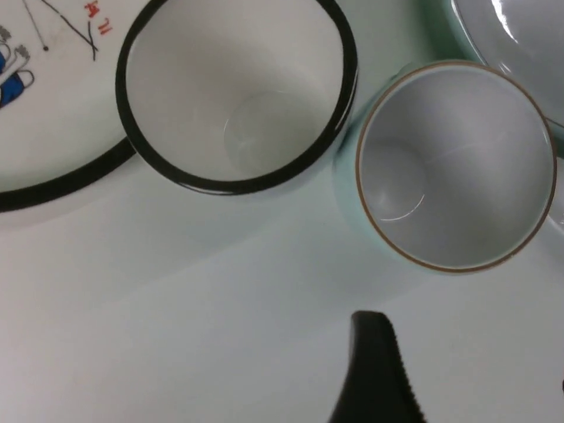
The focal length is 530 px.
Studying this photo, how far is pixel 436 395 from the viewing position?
25.9 cm

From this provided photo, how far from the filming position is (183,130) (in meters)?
0.200

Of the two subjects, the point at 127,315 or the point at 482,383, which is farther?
the point at 482,383

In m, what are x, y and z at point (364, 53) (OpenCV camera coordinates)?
(0.039, -0.075, 0.255)

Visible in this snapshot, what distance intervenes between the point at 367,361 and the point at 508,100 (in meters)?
0.133

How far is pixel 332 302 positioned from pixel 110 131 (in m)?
0.126

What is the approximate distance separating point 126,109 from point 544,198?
0.149 meters

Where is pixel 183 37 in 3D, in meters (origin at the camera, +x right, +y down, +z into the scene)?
(-0.034, -0.060, 0.185)

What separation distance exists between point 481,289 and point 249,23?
171 millimetres

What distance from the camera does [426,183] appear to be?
0.258 metres

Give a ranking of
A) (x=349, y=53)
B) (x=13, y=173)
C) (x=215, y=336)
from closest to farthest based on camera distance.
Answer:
(x=349, y=53), (x=13, y=173), (x=215, y=336)

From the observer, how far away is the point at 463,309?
10.33 inches

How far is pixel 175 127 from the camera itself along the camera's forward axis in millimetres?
195

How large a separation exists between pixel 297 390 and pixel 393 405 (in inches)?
6.78

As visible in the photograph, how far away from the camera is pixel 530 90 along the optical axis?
0.254 meters

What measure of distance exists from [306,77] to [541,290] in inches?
6.48

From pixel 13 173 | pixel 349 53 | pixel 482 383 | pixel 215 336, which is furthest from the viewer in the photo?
pixel 482 383

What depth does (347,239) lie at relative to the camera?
9.98 inches

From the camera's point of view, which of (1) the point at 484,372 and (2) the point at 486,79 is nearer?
(2) the point at 486,79

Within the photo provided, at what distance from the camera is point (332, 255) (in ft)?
0.826

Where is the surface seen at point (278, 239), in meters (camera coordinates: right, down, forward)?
(-0.002, 0.013, 0.248)

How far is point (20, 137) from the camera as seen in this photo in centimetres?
22.4
